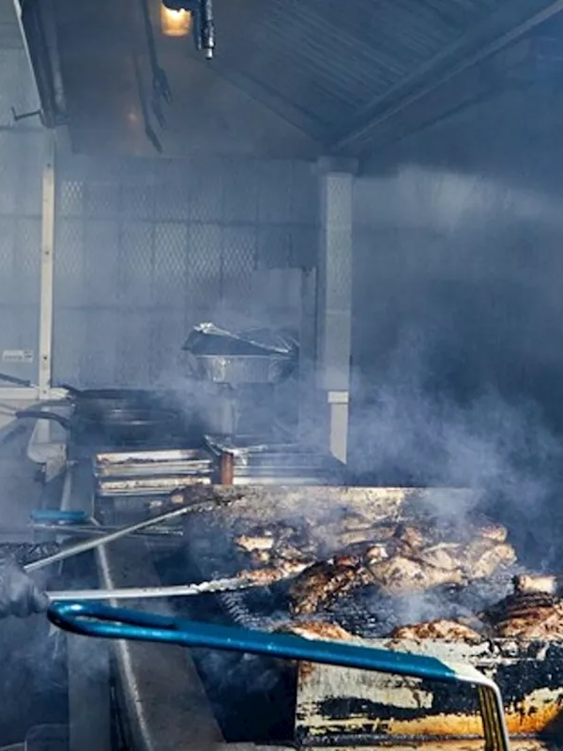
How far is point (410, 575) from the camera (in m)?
2.307
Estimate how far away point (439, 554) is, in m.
2.430
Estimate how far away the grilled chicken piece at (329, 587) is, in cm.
220.7
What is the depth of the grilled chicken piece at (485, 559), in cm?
249.9
